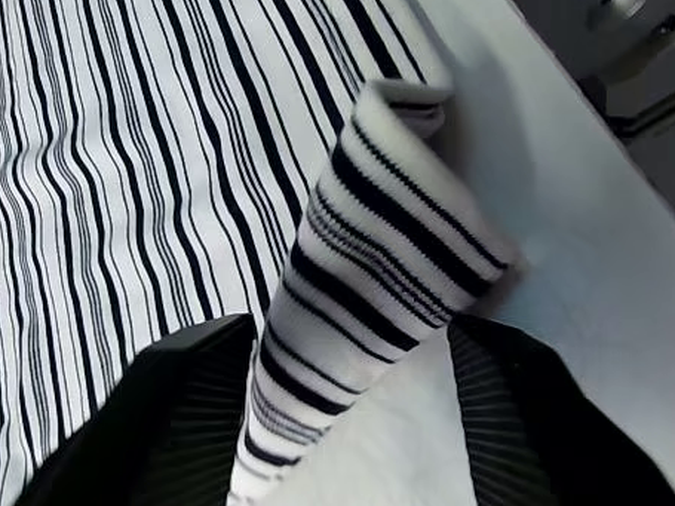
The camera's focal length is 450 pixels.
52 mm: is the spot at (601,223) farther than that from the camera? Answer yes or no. Yes.
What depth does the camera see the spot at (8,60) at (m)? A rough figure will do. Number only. 0.28
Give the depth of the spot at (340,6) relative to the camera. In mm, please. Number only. 147
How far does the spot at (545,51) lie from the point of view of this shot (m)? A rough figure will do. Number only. 0.11
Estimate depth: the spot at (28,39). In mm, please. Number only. 269
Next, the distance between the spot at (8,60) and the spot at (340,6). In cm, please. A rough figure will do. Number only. 23
